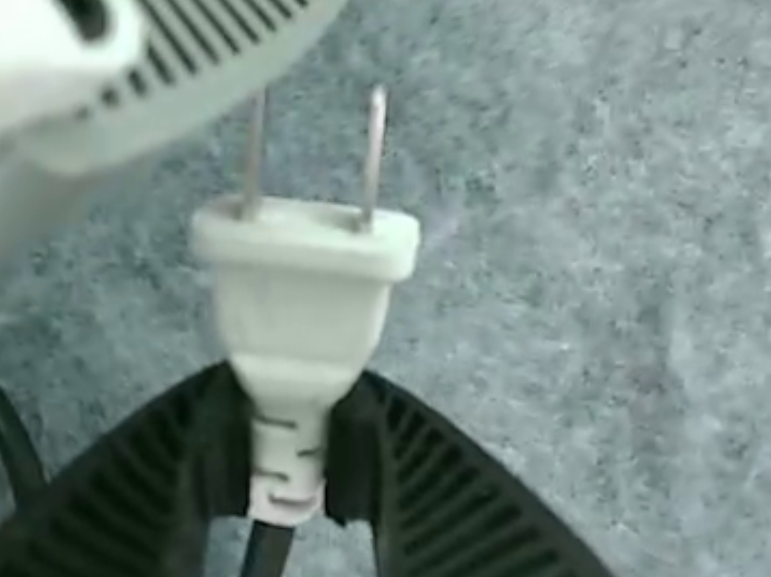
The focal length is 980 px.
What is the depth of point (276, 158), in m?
0.201
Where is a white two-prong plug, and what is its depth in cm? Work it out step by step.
Location: (306, 272)
Opposite edges: (216, 324), (390, 286)
Apparent size = √((390 - 216)² + (324 - 286)²) = 178 px
Actual size ≈ 2.2 cm
Distance = focal length × actual size / apparent size = 980 × 2.2 / 178 = 12.1 cm
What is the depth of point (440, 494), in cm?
10.4
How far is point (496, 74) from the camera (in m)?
0.211
